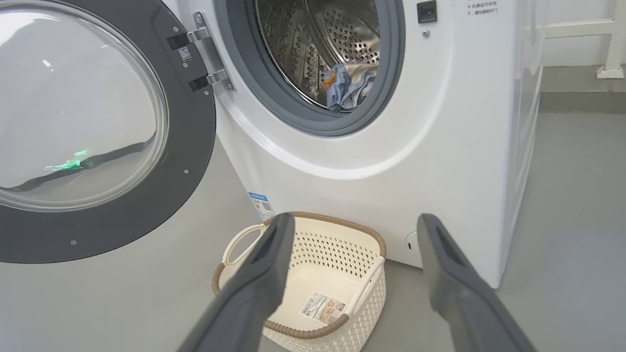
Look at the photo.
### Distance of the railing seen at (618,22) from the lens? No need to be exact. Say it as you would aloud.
Sixty-nine centimetres

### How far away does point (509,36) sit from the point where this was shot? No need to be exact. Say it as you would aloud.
Twenty-seven centimetres

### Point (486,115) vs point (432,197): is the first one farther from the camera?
No

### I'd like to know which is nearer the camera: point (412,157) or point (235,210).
Point (412,157)

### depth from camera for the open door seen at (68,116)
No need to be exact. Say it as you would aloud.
Forty-five centimetres

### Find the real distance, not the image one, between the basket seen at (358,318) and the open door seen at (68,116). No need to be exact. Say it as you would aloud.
Forty-nine centimetres

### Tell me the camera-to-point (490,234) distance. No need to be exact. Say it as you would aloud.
Forty-one centimetres

